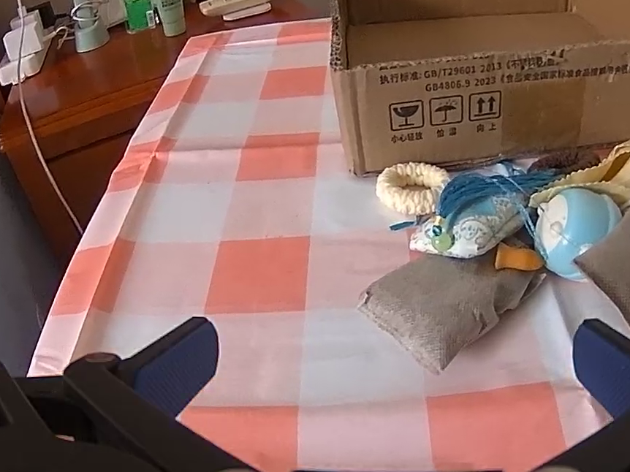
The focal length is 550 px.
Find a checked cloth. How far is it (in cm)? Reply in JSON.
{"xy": [256, 259], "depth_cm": 30.3}
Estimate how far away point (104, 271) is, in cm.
28.8
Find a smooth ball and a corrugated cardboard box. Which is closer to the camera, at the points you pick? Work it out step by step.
Smooth ball: pixel (571, 226), depth ≈ 24.9 cm
Corrugated cardboard box: pixel (513, 99), depth ≈ 32.9 cm
Depths: 24.9 < 32.9
Closer: smooth ball
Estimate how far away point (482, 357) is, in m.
0.242
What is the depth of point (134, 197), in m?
0.341
